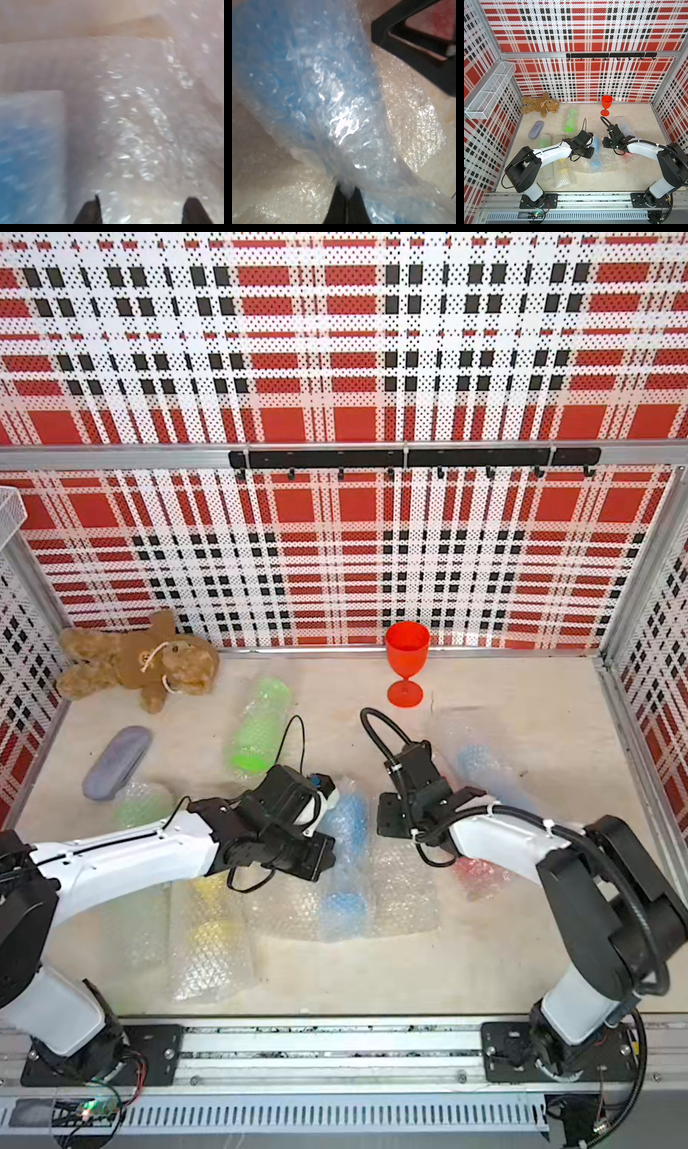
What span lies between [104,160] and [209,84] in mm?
66

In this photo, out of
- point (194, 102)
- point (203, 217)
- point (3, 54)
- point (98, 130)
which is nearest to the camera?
point (203, 217)

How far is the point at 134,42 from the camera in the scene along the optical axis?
13.9 cm

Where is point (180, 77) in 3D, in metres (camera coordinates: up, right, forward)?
(0.016, 0.035, 0.131)

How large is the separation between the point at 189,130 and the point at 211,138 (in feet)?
0.04

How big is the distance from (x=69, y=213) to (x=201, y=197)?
7.2cm

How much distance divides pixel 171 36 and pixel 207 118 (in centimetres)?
4.2

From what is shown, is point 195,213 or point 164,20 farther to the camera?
point 164,20

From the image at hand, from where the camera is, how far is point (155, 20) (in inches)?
5.26

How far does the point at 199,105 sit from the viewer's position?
0.13m

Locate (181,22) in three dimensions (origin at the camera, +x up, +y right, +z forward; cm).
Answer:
(4.1, 3.5, 12.8)

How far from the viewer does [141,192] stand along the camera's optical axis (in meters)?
0.14

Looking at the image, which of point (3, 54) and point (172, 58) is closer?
point (172, 58)

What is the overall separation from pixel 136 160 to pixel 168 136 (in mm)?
20

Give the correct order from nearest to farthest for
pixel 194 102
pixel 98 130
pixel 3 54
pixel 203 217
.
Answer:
pixel 203 217 → pixel 194 102 → pixel 98 130 → pixel 3 54

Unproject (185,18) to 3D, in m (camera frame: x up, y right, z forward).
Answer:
(0.043, 0.037, 0.127)

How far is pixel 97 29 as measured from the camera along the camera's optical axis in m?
0.15

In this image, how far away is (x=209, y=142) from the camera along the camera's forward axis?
12.9 centimetres

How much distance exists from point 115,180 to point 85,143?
0.02 m

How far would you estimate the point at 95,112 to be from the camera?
15.1 cm

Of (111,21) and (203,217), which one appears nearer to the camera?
(203,217)

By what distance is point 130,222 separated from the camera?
14.7 cm

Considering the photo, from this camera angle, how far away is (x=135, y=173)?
14.4cm
